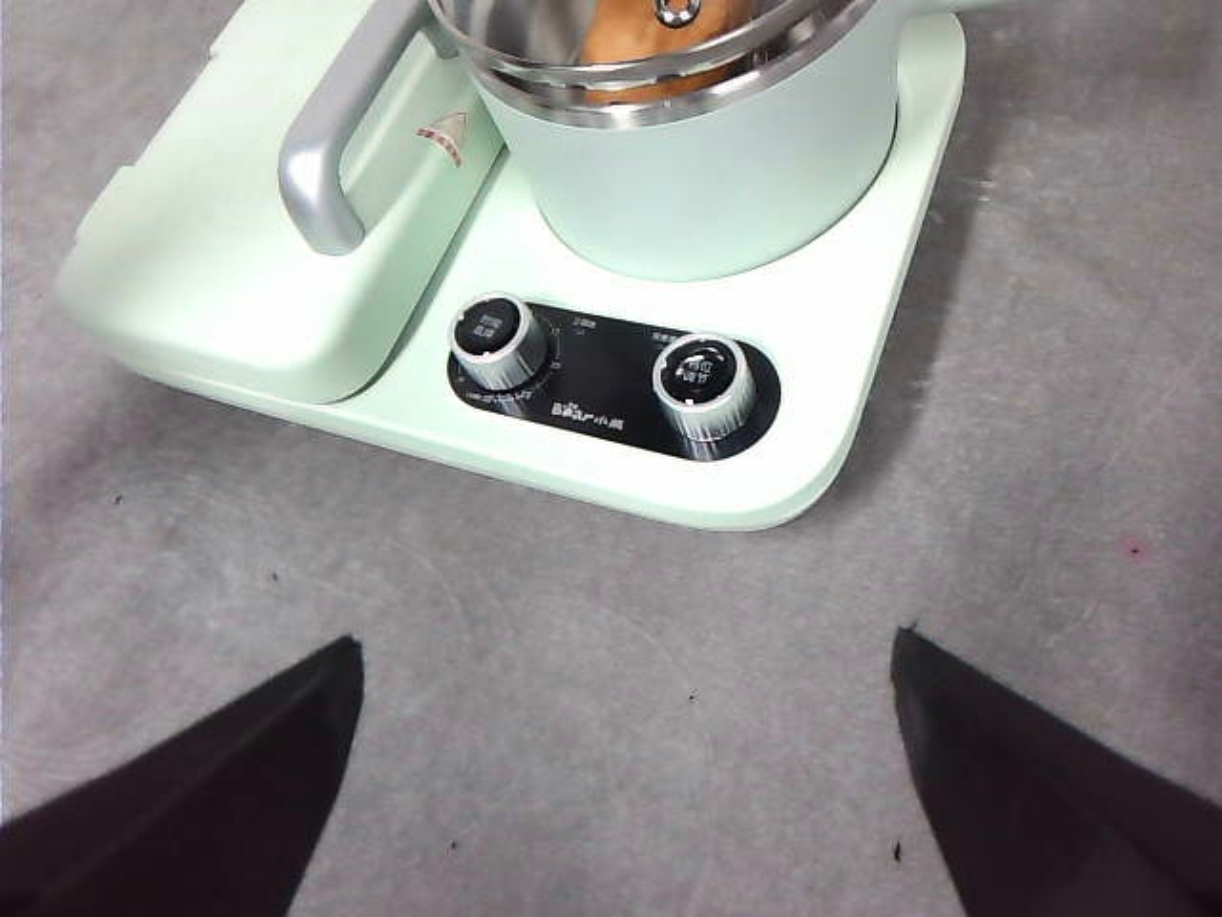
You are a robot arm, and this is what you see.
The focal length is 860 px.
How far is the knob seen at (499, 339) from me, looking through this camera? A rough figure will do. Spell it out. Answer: Thirteen inches.
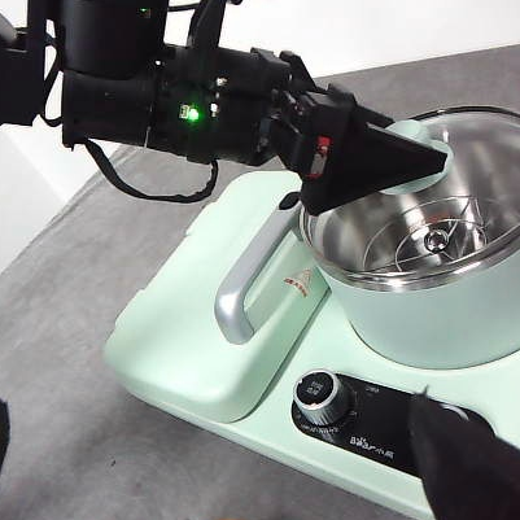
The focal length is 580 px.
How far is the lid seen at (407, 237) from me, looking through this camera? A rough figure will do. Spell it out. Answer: Sixteen inches.
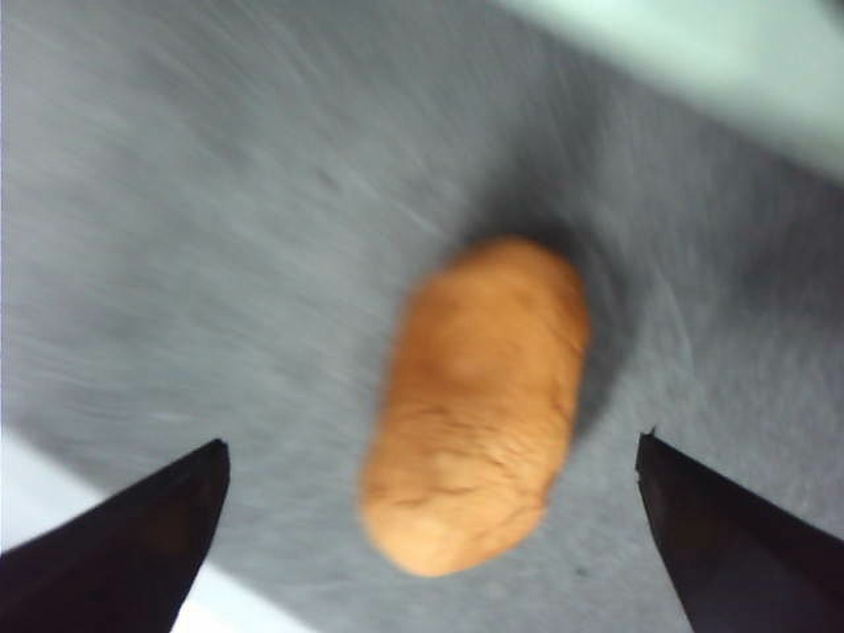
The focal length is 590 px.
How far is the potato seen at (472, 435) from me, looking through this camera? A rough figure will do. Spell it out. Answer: Five inches.
